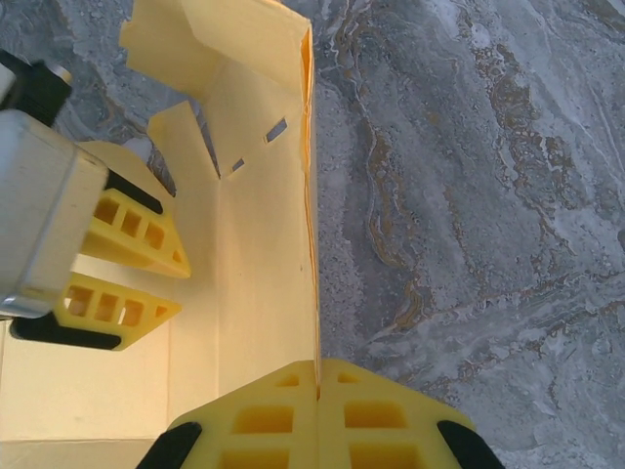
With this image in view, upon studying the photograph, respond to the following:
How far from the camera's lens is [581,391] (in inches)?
9.17

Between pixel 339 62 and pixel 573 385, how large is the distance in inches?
9.90

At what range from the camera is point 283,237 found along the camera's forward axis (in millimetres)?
139

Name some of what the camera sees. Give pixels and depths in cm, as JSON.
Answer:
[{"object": "paper box", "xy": [256, 244], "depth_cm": 16.4}]

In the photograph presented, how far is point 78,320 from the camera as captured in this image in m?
0.141

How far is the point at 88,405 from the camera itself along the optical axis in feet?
0.682

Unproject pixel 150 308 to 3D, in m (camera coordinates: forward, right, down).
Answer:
(0.166, -0.071, 0.032)

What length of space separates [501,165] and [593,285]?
3.73 inches

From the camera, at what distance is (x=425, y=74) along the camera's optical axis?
24.8cm

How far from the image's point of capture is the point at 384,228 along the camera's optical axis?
0.240 metres

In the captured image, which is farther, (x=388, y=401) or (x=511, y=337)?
(x=511, y=337)

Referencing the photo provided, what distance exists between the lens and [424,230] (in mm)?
240

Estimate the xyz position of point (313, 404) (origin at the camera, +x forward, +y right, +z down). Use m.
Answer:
(0.070, 0.000, 0.031)

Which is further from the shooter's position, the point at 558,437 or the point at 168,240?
the point at 558,437

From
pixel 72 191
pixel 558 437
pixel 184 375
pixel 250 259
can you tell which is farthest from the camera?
pixel 558 437

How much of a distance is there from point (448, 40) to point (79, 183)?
0.798 ft

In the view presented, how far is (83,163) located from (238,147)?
0.095 meters

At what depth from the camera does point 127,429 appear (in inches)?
8.20
